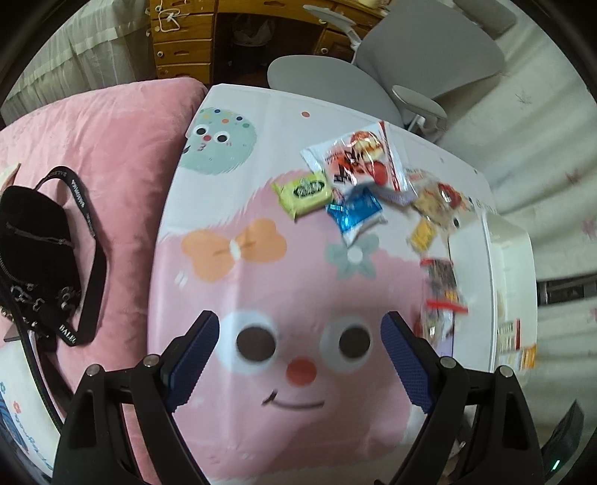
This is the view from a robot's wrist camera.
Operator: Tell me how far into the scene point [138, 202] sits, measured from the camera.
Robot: 13.6 in
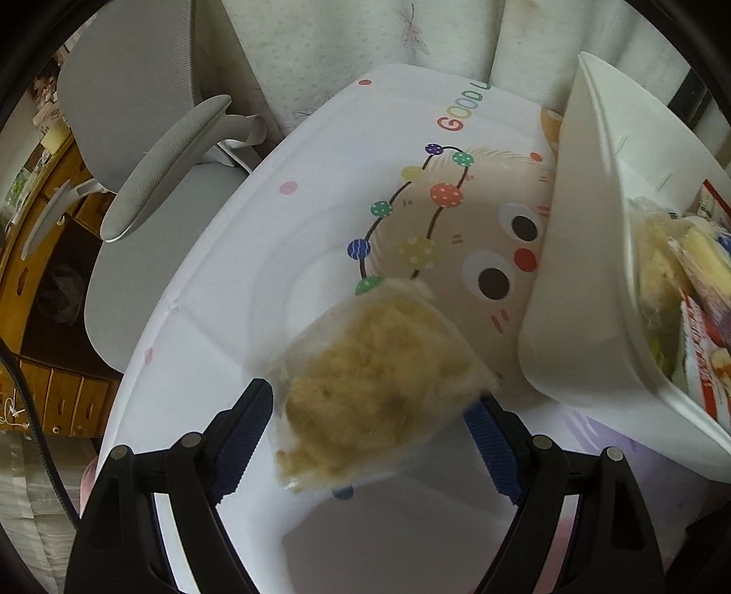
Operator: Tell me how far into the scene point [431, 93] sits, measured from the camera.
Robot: 7.5 in
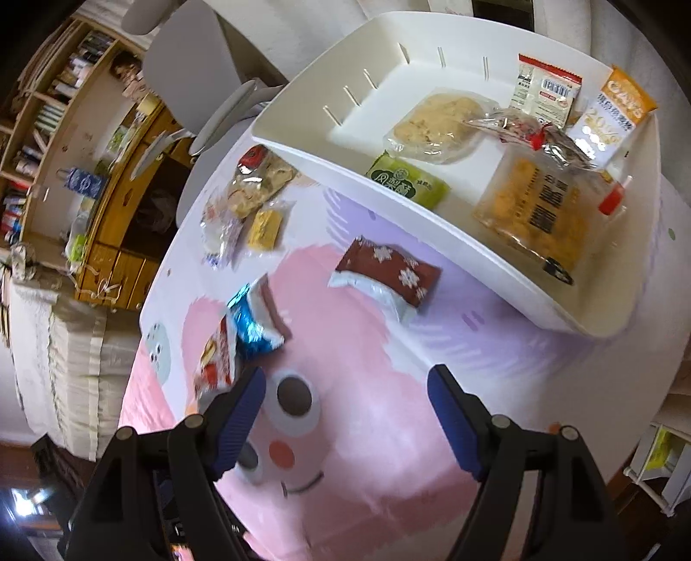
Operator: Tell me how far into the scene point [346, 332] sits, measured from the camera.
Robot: 8.9 in
